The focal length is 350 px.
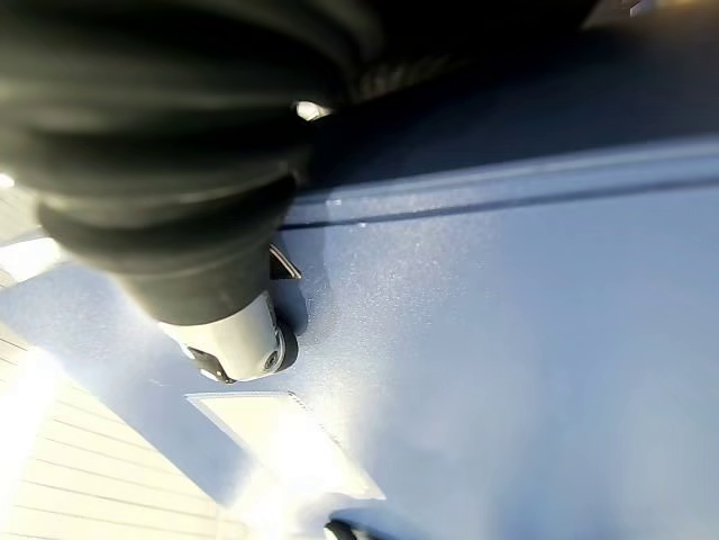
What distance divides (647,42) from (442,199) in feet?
0.185

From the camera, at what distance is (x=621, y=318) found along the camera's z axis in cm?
7.2

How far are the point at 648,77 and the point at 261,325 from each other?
0.095 meters

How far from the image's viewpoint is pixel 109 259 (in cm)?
6.5

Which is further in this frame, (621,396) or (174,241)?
(621,396)

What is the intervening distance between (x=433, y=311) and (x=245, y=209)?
48mm

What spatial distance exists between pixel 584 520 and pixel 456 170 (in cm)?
15.3

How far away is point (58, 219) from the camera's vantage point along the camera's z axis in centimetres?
6.4

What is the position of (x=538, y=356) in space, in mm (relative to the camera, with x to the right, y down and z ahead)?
(47, 17, 85)

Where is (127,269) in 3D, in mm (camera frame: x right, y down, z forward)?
(-40, -3, 66)

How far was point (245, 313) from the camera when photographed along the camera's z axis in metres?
0.083

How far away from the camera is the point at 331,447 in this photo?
153 millimetres

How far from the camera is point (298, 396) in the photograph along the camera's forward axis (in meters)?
0.131

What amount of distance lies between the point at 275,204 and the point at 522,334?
0.062 meters

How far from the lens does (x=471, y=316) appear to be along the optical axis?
0.270ft

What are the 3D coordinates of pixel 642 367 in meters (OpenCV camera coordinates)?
(0.066, 0.018, 0.078)

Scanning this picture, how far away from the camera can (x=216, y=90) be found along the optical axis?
0.180ft

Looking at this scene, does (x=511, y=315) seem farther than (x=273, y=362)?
No

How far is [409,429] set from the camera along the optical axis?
0.410 feet

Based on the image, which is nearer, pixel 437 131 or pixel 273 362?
pixel 437 131

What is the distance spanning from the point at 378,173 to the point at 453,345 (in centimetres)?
4.7
